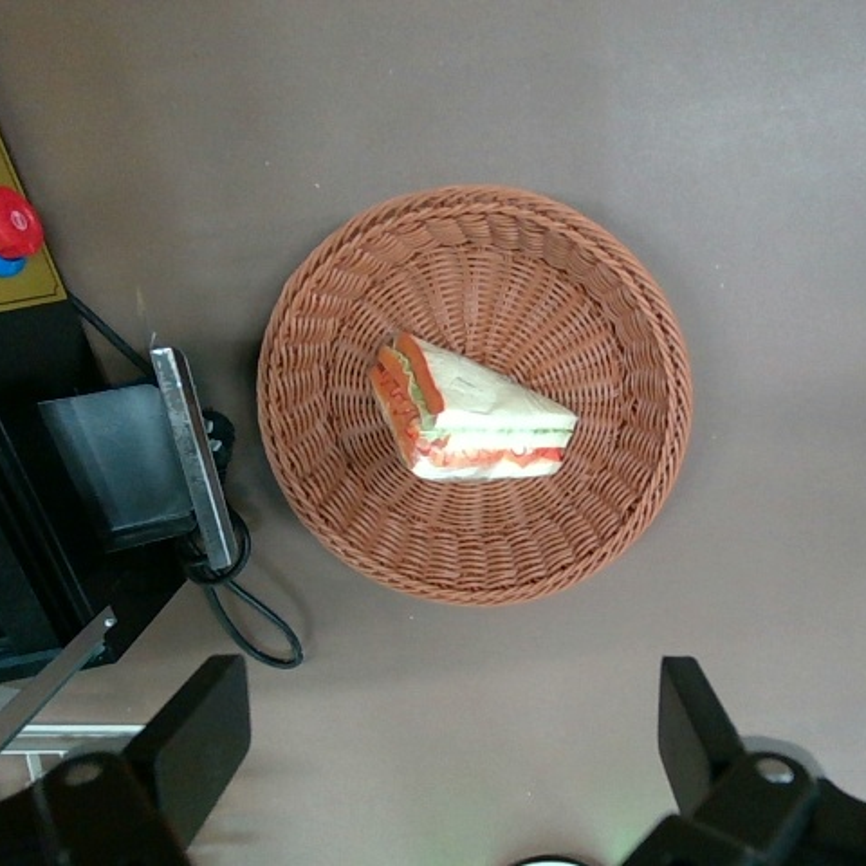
If you moved each item into the custom-cut foam slot meant for the other, which would drop in easily, the sandwich or the basket @ (x=623, y=453)?
=> the sandwich
If you wanted to hide one of these under the other, which would go underneath, the basket @ (x=623, y=453) or the sandwich?
=> the sandwich
